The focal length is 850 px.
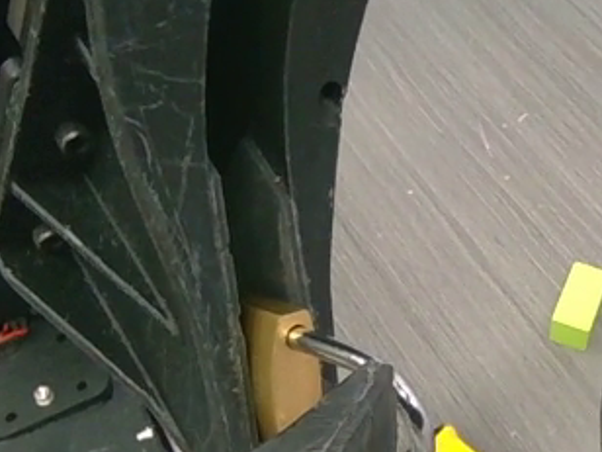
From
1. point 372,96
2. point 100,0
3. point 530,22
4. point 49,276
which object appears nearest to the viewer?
point 100,0

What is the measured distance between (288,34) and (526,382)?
0.382 metres

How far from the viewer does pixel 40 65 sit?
176mm

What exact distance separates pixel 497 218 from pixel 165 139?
0.457 meters

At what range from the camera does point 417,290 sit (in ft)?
1.844

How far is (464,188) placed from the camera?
0.616 meters

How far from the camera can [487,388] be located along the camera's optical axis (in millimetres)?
507

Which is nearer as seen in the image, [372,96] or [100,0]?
[100,0]

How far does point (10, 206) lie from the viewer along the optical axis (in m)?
0.202

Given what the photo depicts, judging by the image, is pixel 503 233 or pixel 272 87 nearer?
pixel 272 87

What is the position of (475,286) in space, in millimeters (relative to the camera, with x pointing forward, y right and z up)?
(558, 116, -40)

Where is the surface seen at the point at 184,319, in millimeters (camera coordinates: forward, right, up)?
(179, -22, -19)

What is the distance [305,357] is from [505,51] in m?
0.582

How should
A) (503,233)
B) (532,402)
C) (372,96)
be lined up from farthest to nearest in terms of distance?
(372,96) → (503,233) → (532,402)

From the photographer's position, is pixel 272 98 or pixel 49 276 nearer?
pixel 272 98

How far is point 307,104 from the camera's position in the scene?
0.606ft

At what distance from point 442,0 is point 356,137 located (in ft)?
0.616

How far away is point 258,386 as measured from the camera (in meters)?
0.183

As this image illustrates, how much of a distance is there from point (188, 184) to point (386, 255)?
1.384ft

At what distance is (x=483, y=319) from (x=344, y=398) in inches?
17.01

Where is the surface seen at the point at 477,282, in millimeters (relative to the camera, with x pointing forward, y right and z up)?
(561, 118, -38)

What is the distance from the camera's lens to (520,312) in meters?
0.541

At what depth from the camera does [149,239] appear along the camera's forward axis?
0.189 metres
